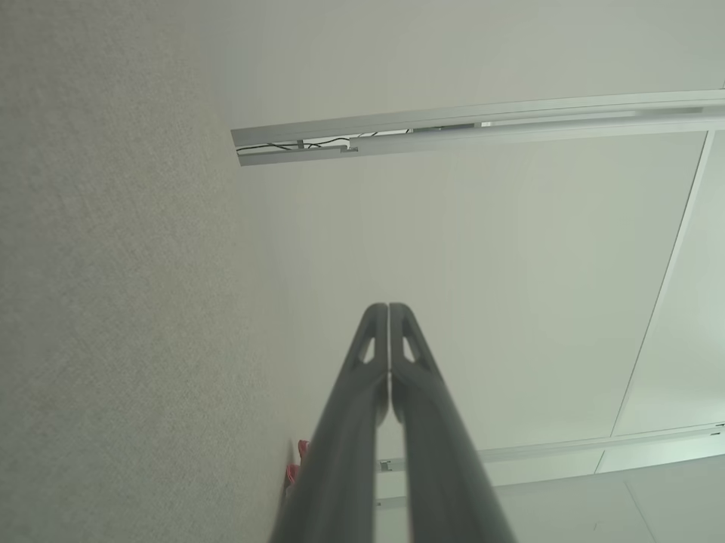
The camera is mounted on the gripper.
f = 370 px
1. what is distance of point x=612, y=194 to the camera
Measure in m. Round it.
approx. 0.61 m
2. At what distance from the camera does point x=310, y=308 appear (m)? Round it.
approx. 0.75 m
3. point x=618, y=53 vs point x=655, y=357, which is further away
point x=655, y=357
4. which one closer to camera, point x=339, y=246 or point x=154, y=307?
point x=154, y=307
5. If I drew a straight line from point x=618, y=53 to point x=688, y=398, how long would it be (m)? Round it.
approx. 0.84 m
